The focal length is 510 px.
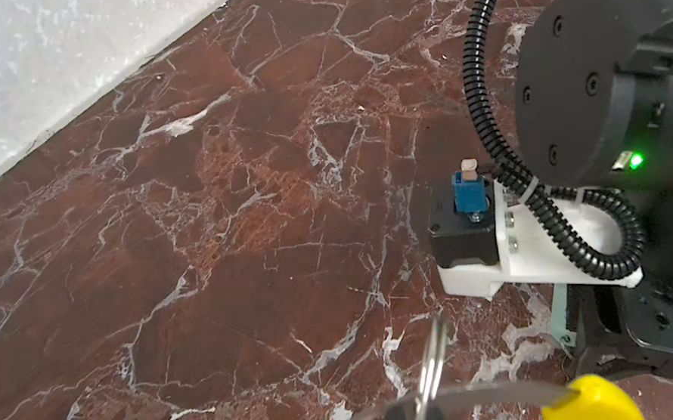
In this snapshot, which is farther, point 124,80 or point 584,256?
point 124,80

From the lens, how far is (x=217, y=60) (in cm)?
54.1

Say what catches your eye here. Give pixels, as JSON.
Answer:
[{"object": "keyring", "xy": [494, 390]}]

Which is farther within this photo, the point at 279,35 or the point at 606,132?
the point at 279,35

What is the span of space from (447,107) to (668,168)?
0.325 meters

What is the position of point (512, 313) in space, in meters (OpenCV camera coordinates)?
(0.117, 0.063, 0.330)

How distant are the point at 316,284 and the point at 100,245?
175 mm

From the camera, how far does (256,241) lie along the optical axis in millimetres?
401

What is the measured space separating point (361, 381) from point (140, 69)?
39.1 cm

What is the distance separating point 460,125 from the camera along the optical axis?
43.0 centimetres

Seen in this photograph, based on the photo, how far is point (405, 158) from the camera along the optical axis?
0.421 metres

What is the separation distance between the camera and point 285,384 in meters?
0.336

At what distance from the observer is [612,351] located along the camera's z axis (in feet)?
0.738

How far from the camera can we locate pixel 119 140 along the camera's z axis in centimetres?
49.3

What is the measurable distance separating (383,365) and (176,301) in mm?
152

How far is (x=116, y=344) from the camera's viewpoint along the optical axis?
0.376 meters

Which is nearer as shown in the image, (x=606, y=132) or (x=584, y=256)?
(x=606, y=132)

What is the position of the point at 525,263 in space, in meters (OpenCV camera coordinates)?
(0.086, 0.022, 0.222)
